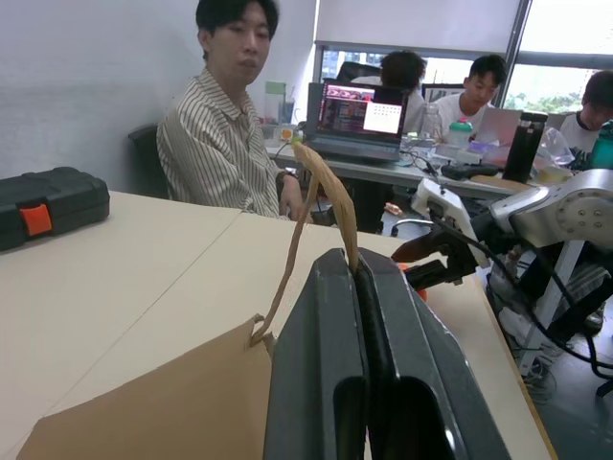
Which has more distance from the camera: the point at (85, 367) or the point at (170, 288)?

The point at (170, 288).

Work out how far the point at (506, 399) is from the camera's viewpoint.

38.0 cm.

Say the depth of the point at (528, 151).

114.1 cm.

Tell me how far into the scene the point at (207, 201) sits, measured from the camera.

109.2 cm.

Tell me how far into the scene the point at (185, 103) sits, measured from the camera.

105.9 cm.

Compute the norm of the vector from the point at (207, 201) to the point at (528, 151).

97.2 cm.

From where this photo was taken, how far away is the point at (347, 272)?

7.9 cm.

